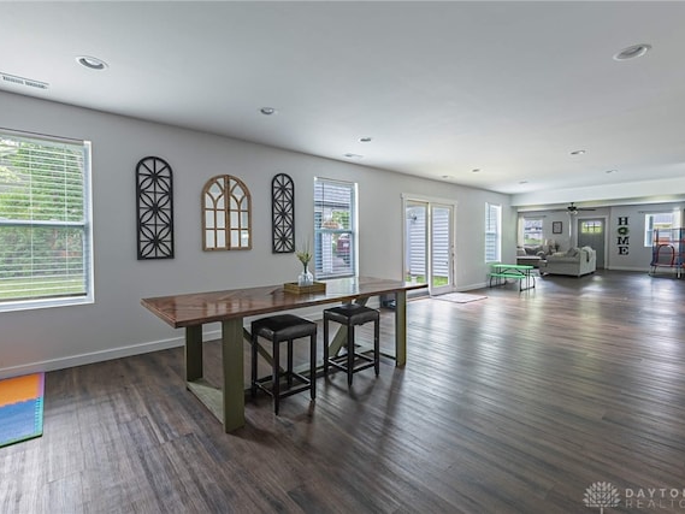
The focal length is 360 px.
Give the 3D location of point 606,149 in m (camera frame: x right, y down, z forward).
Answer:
(3.66, -1.49, 5.07)

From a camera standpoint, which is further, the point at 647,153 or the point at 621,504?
the point at 647,153

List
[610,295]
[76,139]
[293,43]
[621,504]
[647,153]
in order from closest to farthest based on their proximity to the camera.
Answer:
[621,504] → [293,43] → [76,139] → [647,153] → [610,295]

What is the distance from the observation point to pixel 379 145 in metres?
4.69

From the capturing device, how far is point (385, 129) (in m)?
4.05

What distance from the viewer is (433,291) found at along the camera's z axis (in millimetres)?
7593

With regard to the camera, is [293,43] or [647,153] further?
[647,153]

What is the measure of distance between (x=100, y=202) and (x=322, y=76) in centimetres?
248

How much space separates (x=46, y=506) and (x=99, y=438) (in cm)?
56

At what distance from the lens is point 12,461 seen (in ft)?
6.34

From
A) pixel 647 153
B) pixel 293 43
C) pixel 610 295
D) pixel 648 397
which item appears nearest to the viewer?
pixel 293 43

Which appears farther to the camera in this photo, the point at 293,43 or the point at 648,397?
the point at 648,397

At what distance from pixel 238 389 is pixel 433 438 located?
1.27 m

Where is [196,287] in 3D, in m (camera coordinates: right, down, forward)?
(-1.71, 0.35, 4.11)

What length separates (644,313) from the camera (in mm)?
5775

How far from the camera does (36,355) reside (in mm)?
3158

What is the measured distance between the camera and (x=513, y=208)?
10.1 m

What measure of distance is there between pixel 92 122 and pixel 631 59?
450 cm

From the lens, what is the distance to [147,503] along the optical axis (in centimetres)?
164

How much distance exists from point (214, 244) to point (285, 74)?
2.27 meters

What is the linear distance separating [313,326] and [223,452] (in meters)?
1.02

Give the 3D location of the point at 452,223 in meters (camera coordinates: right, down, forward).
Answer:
(2.41, -0.75, 7.98)

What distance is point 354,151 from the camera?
4980 mm
